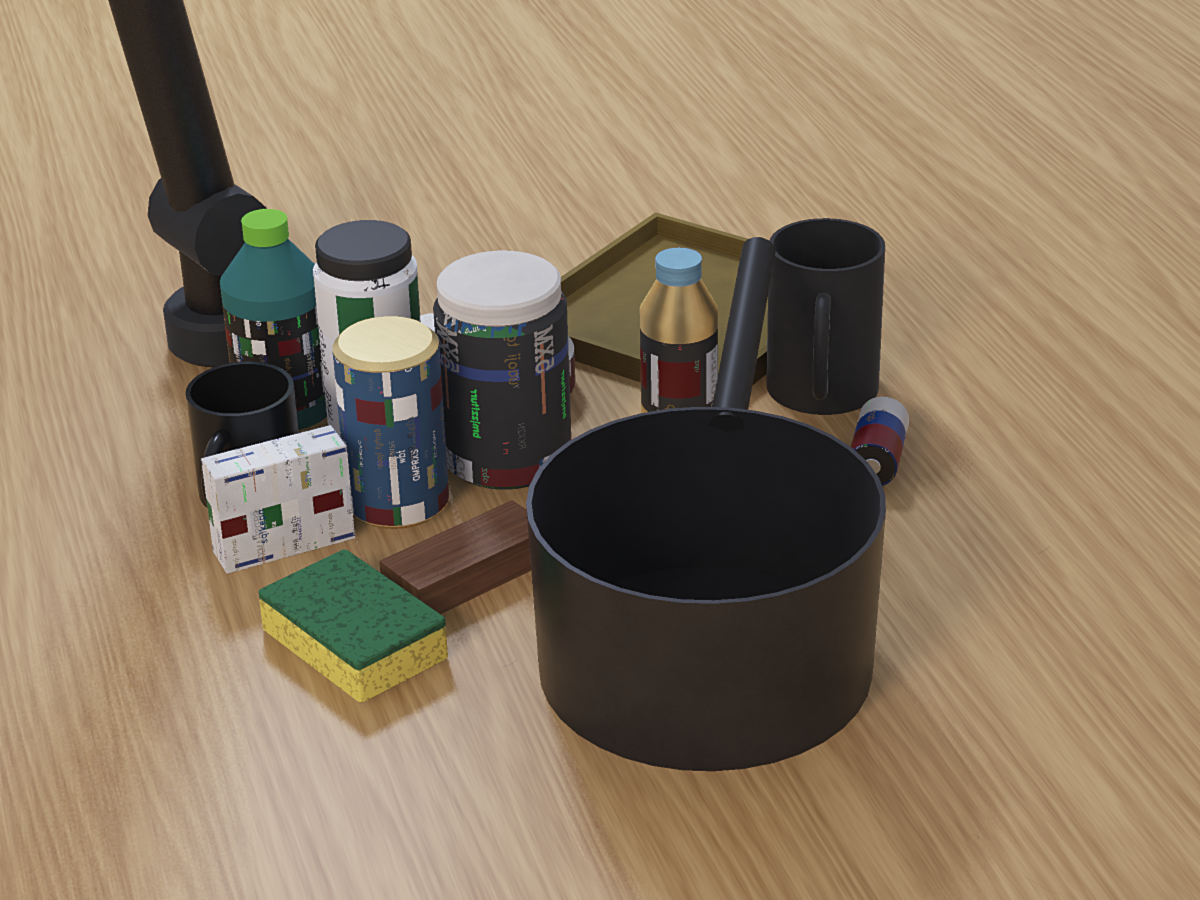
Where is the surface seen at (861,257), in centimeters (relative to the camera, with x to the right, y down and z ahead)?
(17.9, -13.2, 163.6)

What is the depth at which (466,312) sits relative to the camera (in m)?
1.491

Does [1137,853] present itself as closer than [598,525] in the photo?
Yes

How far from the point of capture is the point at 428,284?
70.94 inches

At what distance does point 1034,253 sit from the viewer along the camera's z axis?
5.982ft

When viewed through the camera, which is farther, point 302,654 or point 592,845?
point 302,654

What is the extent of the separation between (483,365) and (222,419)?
0.167 m

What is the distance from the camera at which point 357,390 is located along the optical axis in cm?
146.8

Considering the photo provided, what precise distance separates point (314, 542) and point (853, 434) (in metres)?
0.371

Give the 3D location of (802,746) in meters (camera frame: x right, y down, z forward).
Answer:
(0.112, 0.164, 1.320)

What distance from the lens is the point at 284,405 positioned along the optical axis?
1.513 metres

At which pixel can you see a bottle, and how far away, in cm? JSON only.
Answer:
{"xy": [678, 335], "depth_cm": 156.4}

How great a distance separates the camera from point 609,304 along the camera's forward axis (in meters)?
1.763

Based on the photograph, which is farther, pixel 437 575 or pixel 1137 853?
pixel 437 575

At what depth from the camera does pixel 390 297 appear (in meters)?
1.544

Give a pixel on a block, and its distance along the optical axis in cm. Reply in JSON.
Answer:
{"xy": [464, 559], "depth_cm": 144.7}

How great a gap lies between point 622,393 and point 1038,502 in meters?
0.303

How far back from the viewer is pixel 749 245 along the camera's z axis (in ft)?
5.028

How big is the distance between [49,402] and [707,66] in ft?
2.444
